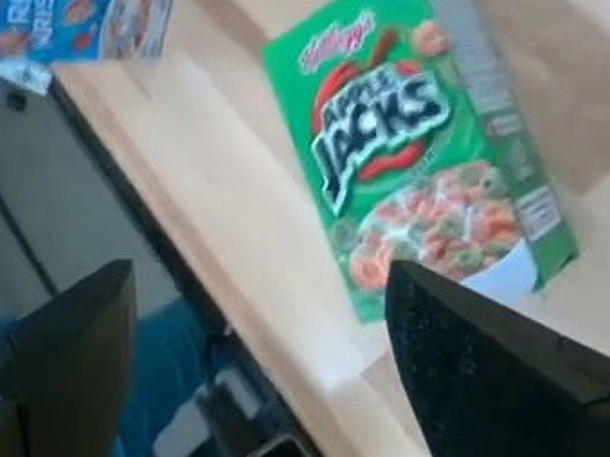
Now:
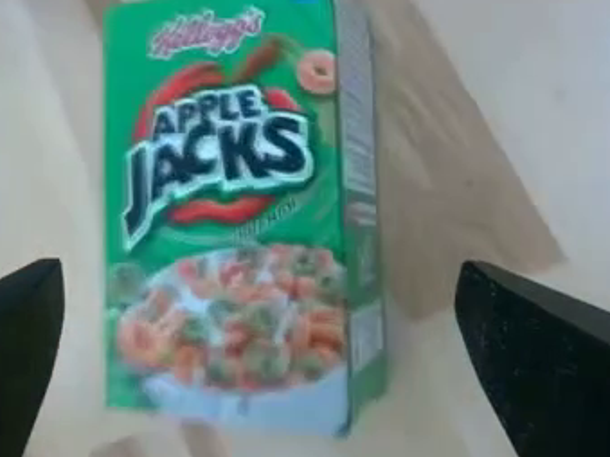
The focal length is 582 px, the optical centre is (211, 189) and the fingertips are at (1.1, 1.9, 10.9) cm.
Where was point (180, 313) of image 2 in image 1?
[391, 242]
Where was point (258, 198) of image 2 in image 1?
[417, 143]
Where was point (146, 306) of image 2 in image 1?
[364, 246]
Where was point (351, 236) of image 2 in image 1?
[497, 146]
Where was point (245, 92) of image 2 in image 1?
[380, 72]
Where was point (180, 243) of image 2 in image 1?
[372, 194]
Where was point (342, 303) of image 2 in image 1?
[506, 196]
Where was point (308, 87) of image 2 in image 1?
[424, 52]
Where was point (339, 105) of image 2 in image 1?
[451, 55]
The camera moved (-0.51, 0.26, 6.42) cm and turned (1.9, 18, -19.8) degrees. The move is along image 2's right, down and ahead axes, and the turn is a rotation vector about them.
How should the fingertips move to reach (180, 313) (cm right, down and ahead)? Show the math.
Match in image 1: (391, 242)
Lens distortion: small
With the camera's turn undone = (391, 242) rotated by (-1.9, -18, 19.8) degrees = (176, 284)
Shift in y = 284 - 313 = -29 px
Pixels from centre = 284 - 189 = 95 px
Depth = (focal length × move down - pixels from centre × move ahead) / shift = (582 × 0.26 - 95 × 6.42) / (-29) = (151.32 - 609.9) / (-29) = -458.58 / (-29) = 15.8 cm
Right of the camera = (x - centre x) × depth / focal length = (180 - 211) × 15.8 / 582 = -0.8 cm
Down from the camera = (y - centre y) × depth / focal length = (313 - 189) × 15.8 / 582 = 3.4 cm
From the fingertips = (right, down, depth) - fingertips = (-0.8, 3.4, 15.8) - (1.1, 1.9, 10.9) = (-1.9, 1.5, 4.9) cm
If I closed now, would that point be between the fingertips? no
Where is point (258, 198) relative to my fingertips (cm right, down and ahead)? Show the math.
Match in image 1: (417, 143)
Lens distortion: small
With the camera's turn undone = (417, 143) rotated by (-1.9, -18, 19.8) degrees = (229, 202)
Shift in x = 229 - 258 = -29 px
Pixels from centre = 229 - 211 = 18 px
Depth = (focal length × move right - pixels from centre × move ahead) / shift = (582 × (-0.51) - 18 × 6.42) / (-29) = (-296.82 - 115.56) / (-29) = -412.38 / (-29) = 14.2 cm
Right of the camera = (x - centre x) × depth / focal length = (258 - 211) × 14.2 / 582 = 1.1 cm
Down from the camera = (y - centre y) × depth / focal length = (198 - 189) × 14.2 / 582 = 0.2 cm
From the fingertips = (right, down, depth) - fingertips = (1.1, 0.2, 14.2) - (1.1, 1.9, 10.9) = (0.0, -1.7, 3.3) cm
If I closed now, would that point be between the fingertips? no
